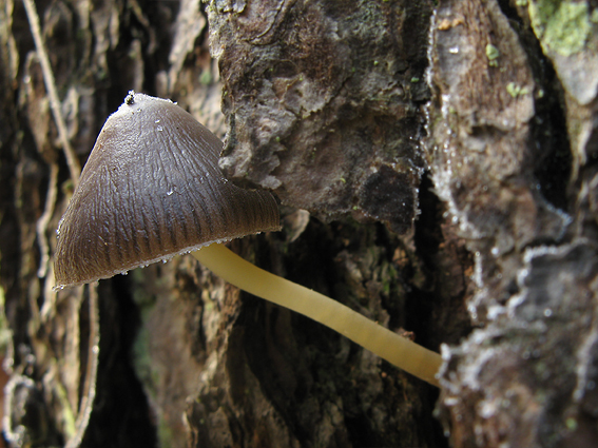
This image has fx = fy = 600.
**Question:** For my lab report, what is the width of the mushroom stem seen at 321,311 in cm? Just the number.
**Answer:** 0.2

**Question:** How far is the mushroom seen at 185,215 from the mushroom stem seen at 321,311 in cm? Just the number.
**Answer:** 1.5

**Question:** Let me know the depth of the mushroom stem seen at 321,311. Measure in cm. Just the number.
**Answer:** 5.3

